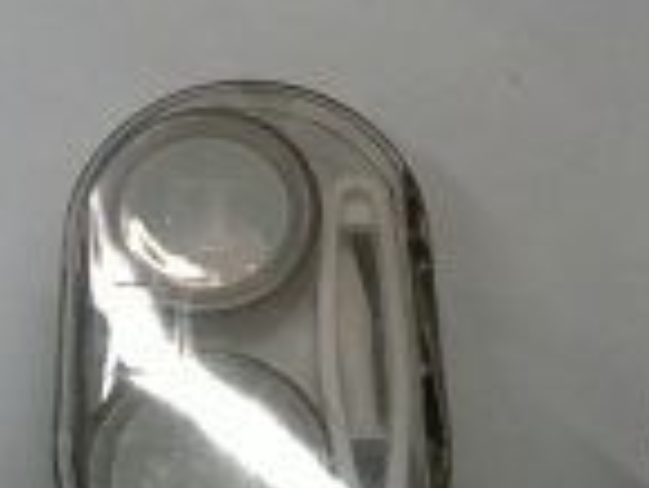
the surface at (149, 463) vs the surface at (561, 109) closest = surface at (149, 463)
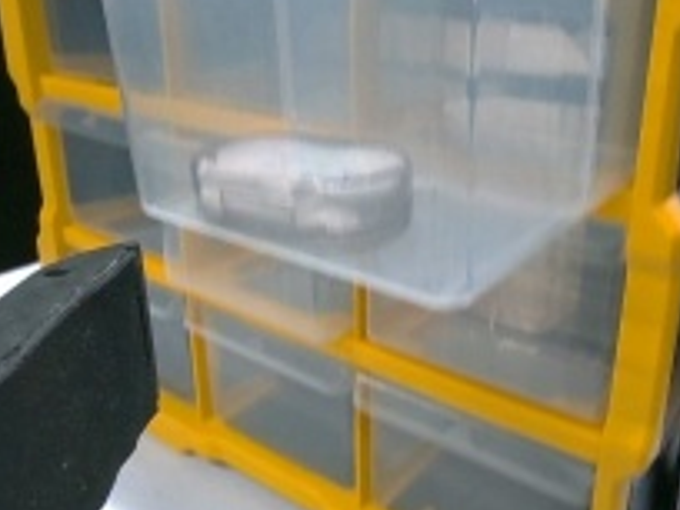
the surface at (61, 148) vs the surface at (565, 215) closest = surface at (565, 215)
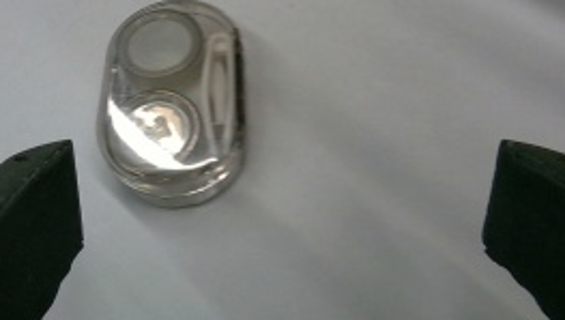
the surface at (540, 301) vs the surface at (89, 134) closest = surface at (540, 301)
